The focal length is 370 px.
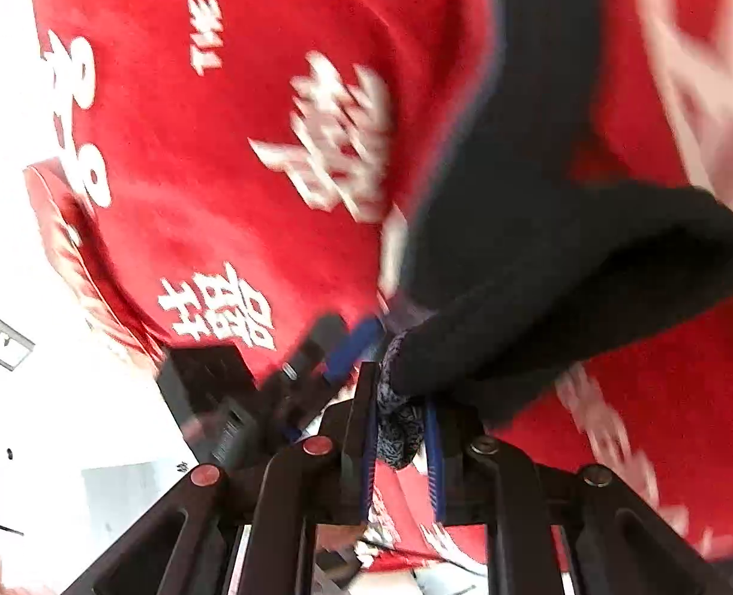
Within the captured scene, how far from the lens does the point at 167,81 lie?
331 millimetres

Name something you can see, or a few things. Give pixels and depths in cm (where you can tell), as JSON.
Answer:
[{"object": "pants", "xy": [557, 245]}, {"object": "patterned hem", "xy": [395, 429]}, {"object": "red blanket", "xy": [240, 142], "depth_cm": 38.9}]

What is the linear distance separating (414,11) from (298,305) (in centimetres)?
47.7

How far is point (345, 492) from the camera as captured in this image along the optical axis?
0.075 meters

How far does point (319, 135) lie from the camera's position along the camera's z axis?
37.4cm

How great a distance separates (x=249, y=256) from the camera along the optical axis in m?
0.541

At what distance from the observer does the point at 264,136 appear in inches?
15.03

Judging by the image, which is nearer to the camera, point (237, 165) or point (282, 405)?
point (282, 405)

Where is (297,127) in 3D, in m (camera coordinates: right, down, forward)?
(-0.078, -0.184, 0.371)

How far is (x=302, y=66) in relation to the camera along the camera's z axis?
1.038 ft

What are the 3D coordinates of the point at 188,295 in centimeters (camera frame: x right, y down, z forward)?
(-33.2, -0.1, 63.4)

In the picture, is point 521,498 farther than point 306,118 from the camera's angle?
No

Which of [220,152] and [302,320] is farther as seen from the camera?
[302,320]

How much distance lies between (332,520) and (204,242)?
53.9 cm

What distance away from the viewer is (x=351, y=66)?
309 millimetres

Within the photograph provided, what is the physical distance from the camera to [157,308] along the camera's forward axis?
657mm

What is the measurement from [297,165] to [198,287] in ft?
1.098

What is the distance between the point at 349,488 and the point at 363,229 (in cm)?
40.7
